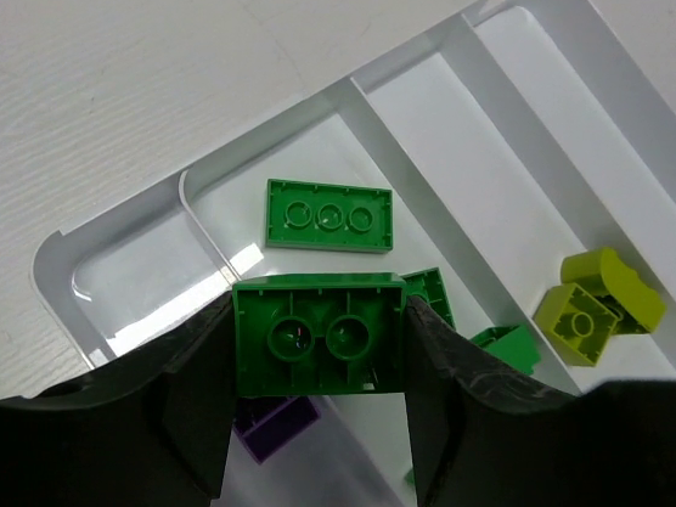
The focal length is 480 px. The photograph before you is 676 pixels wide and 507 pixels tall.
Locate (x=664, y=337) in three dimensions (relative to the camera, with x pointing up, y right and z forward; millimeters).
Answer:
(-49, 191, 276)

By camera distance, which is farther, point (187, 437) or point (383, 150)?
point (383, 150)

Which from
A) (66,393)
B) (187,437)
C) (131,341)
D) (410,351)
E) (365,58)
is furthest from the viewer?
(365,58)

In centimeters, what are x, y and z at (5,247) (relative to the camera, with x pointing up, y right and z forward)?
(0.3, -15.1, 21.5)

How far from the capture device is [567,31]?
0.301m

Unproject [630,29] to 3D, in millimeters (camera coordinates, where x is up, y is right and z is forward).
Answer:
(159, 208, 334)

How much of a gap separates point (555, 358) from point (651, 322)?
0.062 metres

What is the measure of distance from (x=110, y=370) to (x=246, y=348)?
52 millimetres

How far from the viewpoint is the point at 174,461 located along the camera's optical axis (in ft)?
0.293

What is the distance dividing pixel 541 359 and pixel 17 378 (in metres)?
0.245

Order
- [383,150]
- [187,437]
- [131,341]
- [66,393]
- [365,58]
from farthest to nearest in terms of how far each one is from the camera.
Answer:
[365,58] → [383,150] → [131,341] → [187,437] → [66,393]

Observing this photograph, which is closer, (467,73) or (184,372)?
(184,372)

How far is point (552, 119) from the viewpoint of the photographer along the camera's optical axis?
0.984 ft

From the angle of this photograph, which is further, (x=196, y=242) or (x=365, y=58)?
(x=365, y=58)

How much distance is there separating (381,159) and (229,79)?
0.093 meters

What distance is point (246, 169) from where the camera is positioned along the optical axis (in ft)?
0.797

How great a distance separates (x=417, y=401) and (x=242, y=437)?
0.091 metres

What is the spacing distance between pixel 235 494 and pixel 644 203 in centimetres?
29.6

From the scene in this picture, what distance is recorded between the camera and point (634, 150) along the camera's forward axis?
310mm

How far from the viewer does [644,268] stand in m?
0.257

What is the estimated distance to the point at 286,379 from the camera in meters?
0.137

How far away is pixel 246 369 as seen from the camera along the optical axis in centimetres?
13.6

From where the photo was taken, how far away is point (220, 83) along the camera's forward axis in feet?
0.834
